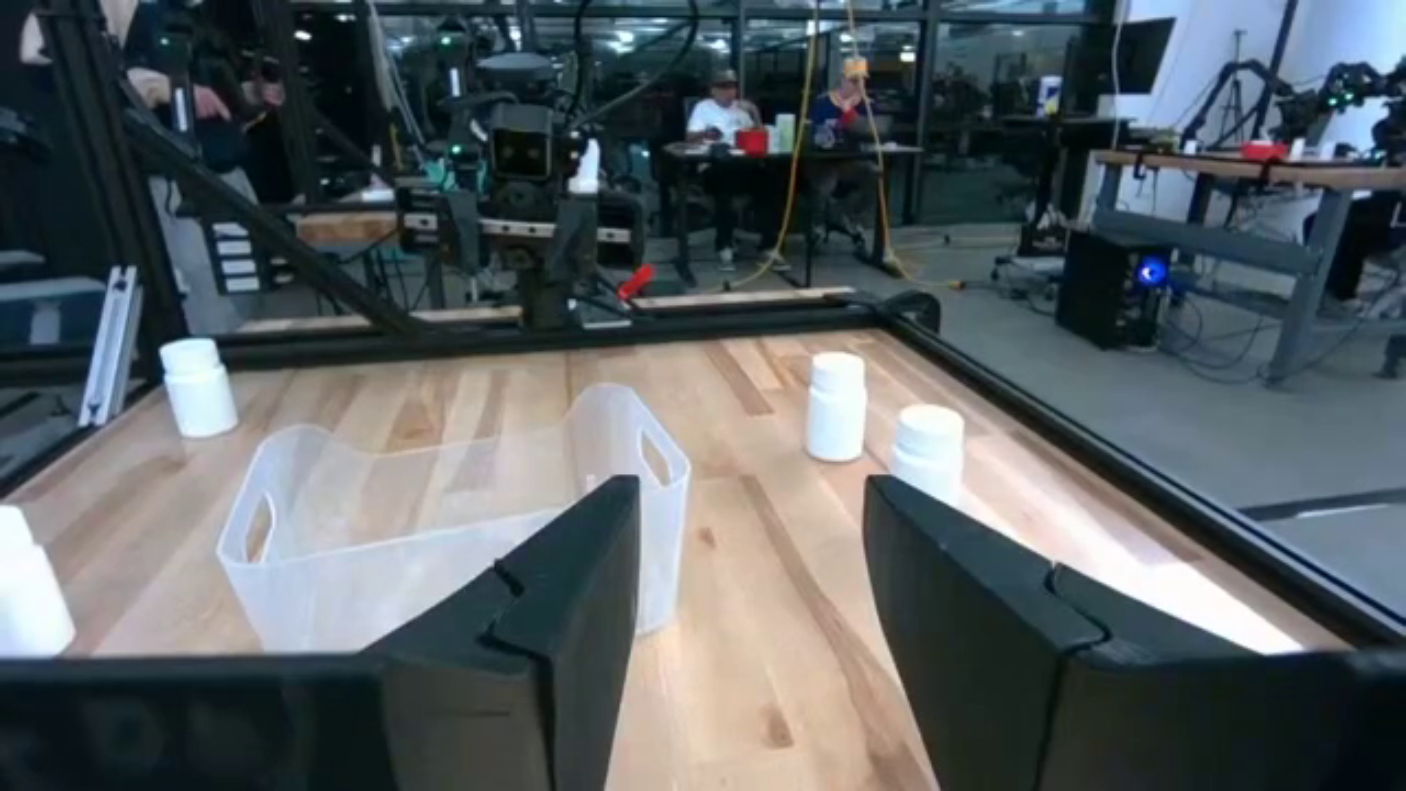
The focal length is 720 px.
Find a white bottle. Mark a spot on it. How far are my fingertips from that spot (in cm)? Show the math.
Where the fingertips would meet: pixel (766, 517), depth ≈ 10.9 cm
White bottle: pixel (838, 370), depth ≈ 49.4 cm
Forward = object depth − fingertip depth = 49.4 − 10.9 = 38.5 cm
Right of the fingertips ≈ 8.7 cm
Down from the fingertips ≈ -3.6 cm
Total distance = √(forward² + right² + down²) = √(38.5² + 8.7² + (-3.6)²) = 39.6 cm
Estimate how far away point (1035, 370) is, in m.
3.076
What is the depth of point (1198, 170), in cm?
292.9
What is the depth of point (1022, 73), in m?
4.364
